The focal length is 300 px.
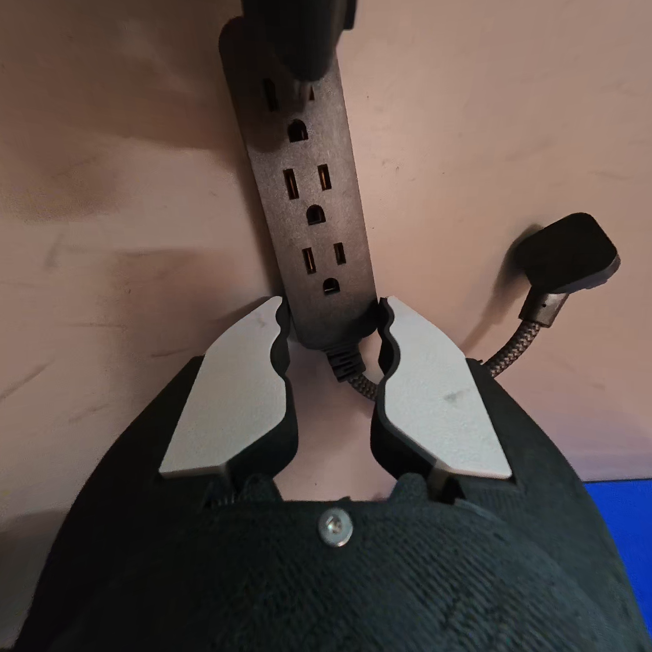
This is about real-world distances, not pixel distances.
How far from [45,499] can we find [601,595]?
0.736ft

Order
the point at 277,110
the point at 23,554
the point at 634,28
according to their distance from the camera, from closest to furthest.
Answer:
the point at 277,110 → the point at 634,28 → the point at 23,554

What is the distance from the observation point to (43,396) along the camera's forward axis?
144 millimetres

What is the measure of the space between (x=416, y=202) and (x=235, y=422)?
0.127 m

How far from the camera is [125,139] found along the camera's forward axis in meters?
0.117

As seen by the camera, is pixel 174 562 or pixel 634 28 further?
pixel 634 28

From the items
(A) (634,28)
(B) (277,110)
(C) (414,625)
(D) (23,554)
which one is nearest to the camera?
(C) (414,625)

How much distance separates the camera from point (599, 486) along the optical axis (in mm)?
219

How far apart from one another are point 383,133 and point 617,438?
27.3 centimetres

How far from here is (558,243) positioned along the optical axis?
0.135 metres

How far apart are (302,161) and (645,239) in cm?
20.6

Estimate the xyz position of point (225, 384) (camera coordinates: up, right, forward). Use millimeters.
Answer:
(-16, -28, 84)

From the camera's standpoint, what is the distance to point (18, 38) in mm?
103

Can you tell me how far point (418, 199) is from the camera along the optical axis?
141mm

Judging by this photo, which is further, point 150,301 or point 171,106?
point 150,301

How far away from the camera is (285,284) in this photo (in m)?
0.124

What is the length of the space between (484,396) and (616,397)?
0.684ft

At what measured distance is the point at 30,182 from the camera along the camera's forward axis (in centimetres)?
11.7

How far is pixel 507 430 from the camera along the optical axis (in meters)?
0.069

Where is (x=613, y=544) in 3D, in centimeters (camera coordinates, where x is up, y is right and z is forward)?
(-3.8, 5.0, 5.1)

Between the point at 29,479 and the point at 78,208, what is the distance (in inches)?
5.41

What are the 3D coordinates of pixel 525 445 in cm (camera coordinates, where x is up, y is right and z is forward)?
(-2.7, 4.5, 6.6)

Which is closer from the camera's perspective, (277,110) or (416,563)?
(416,563)
